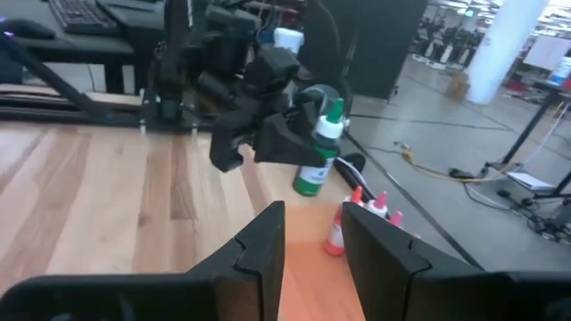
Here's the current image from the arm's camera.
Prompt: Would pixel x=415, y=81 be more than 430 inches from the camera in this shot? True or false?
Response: False

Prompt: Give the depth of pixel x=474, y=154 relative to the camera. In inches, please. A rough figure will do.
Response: Roughly 131 inches

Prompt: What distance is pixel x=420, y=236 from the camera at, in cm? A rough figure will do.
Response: Roughly 188 centimetres

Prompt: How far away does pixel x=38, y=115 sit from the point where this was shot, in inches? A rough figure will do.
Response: Roughly 22 inches

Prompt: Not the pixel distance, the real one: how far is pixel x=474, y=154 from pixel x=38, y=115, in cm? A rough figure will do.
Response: Roughly 383 centimetres

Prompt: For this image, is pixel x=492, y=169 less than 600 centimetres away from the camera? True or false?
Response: True

